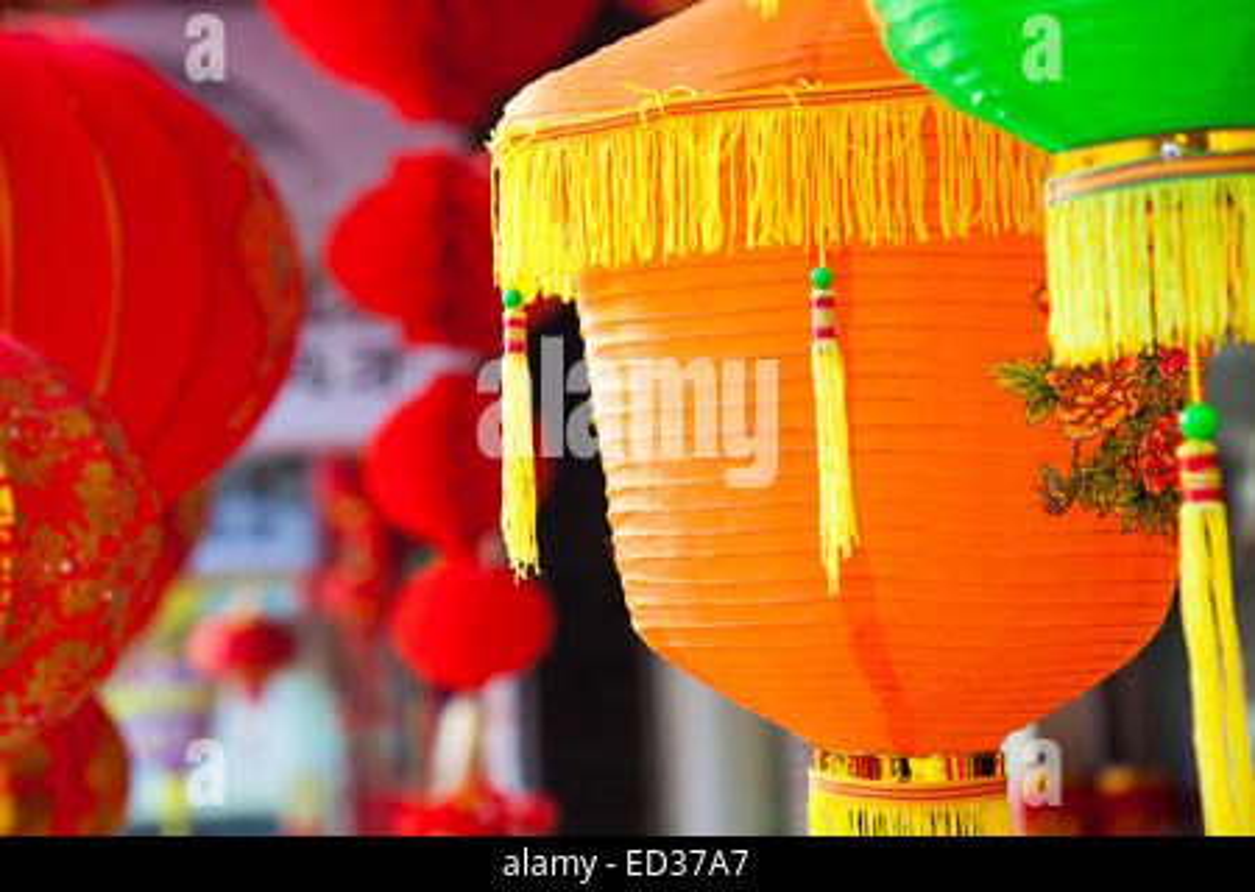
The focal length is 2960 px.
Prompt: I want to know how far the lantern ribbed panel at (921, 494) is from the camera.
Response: about 59 inches

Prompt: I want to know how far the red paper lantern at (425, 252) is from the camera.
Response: about 99 inches

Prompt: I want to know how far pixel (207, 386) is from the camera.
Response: about 89 inches

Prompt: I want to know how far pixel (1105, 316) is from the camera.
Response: about 52 inches

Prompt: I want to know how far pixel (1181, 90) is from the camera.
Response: about 51 inches

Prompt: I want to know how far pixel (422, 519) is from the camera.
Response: about 103 inches

